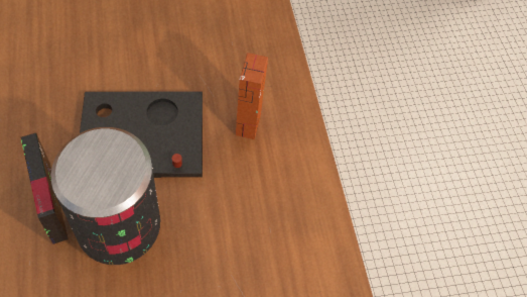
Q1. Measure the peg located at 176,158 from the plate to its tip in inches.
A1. 0.4

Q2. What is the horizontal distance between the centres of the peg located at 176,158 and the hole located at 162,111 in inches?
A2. 2.3

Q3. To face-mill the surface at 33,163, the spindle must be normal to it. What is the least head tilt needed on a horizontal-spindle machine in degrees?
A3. 90

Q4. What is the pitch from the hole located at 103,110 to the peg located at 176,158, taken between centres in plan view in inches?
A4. 3.6

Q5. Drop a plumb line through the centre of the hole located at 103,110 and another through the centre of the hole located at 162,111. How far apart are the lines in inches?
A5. 2.2

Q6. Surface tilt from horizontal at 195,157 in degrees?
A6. 1

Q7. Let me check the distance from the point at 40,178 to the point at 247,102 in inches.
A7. 7.3

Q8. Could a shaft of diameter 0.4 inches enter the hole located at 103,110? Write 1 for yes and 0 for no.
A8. 1

